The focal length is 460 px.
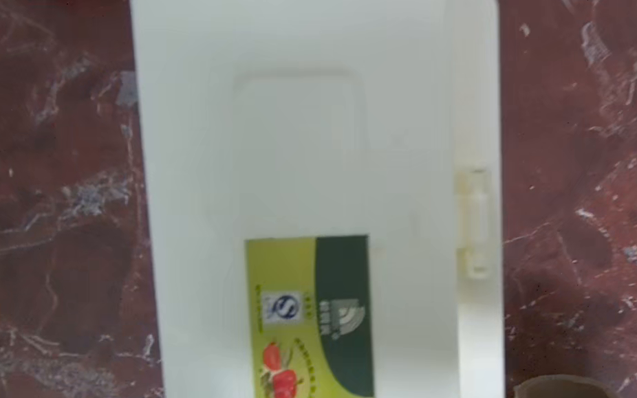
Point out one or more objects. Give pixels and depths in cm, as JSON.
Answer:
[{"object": "dispenser", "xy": [314, 120], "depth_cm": 11.4}]

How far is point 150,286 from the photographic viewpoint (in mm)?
222

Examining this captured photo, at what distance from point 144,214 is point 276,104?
12.7 centimetres

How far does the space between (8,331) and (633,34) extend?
298mm

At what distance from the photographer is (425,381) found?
0.111 metres

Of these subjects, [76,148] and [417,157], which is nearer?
[417,157]

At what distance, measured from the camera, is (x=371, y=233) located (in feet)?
0.369

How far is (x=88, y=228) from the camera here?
226mm

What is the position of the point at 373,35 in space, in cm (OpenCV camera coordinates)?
(1.4, -3.6, 11.1)

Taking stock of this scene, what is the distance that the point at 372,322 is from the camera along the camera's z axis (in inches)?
4.45

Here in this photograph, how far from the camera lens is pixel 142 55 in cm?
12.1

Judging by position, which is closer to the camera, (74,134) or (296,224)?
(296,224)

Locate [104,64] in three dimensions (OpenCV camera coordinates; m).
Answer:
(-0.085, -0.052, 0.223)

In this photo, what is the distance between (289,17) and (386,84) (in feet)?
0.086

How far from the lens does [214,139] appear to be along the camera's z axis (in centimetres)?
11.8

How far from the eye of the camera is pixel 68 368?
9.05 inches

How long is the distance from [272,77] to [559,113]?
136 mm

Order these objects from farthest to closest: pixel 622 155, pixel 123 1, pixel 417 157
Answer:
1. pixel 123 1
2. pixel 622 155
3. pixel 417 157
